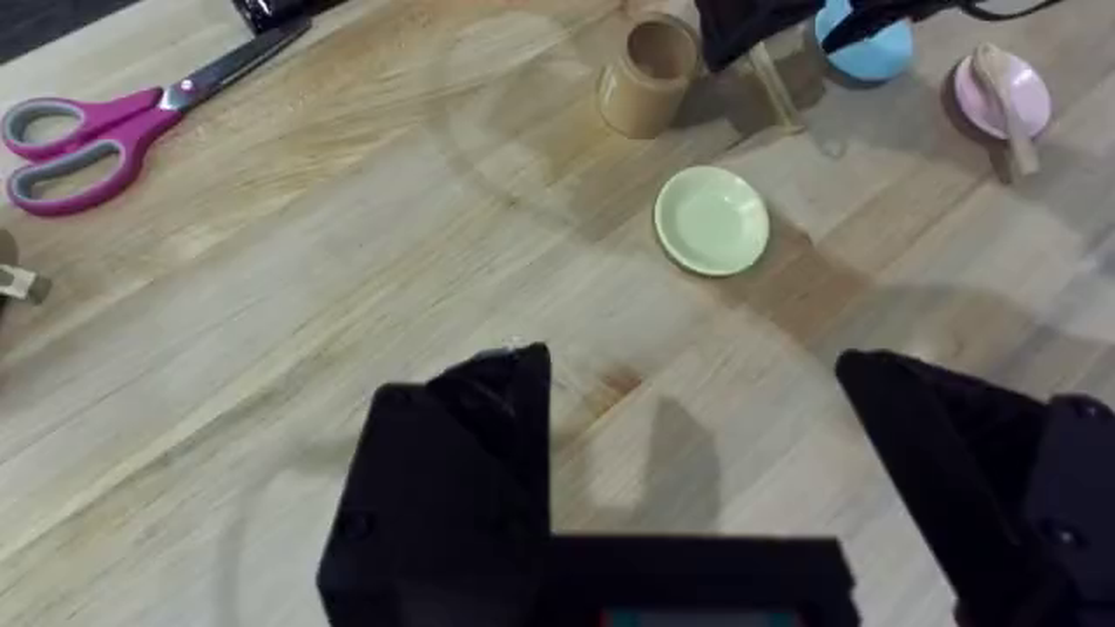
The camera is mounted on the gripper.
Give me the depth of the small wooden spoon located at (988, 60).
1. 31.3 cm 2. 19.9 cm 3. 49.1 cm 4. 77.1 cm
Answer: 3
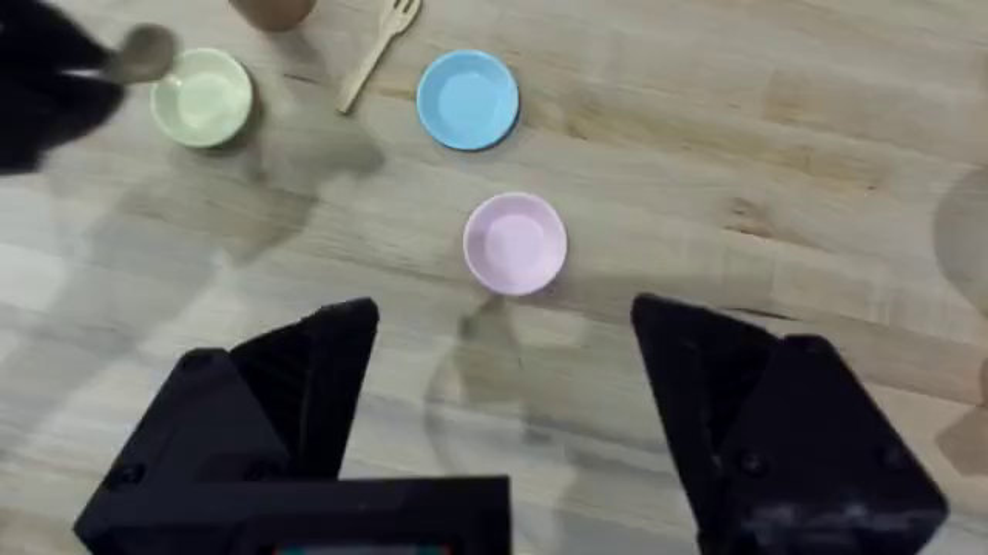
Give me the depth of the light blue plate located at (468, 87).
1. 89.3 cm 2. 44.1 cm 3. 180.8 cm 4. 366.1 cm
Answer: 2
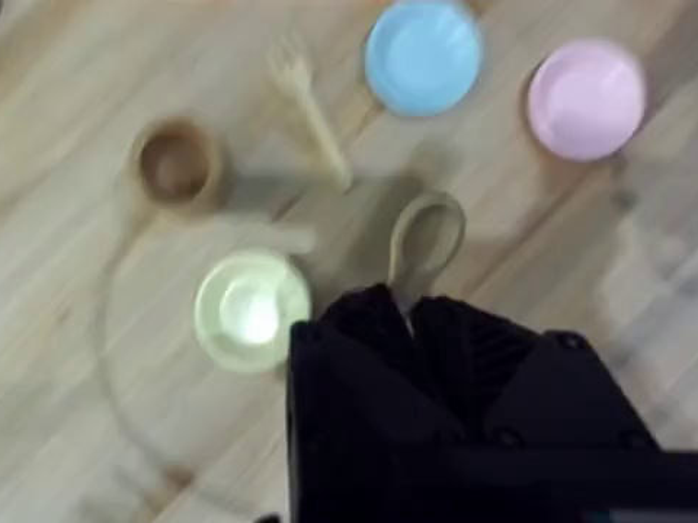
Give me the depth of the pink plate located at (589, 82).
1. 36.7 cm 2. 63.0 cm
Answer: 1
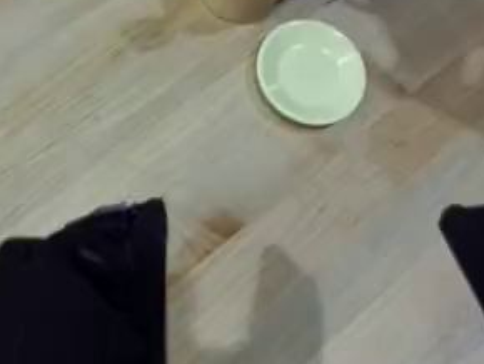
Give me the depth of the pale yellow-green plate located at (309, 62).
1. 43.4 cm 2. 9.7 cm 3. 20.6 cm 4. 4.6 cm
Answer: 1
